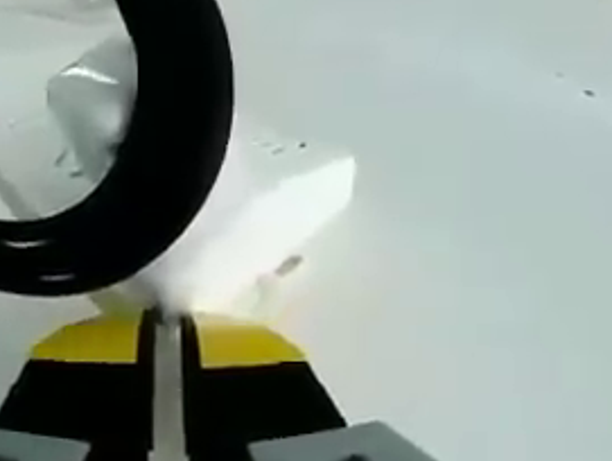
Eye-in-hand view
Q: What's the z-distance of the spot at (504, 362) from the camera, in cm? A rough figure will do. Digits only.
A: 14
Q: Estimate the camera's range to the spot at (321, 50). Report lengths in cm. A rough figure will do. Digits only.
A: 33
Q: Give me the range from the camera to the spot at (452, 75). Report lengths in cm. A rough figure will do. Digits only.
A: 30
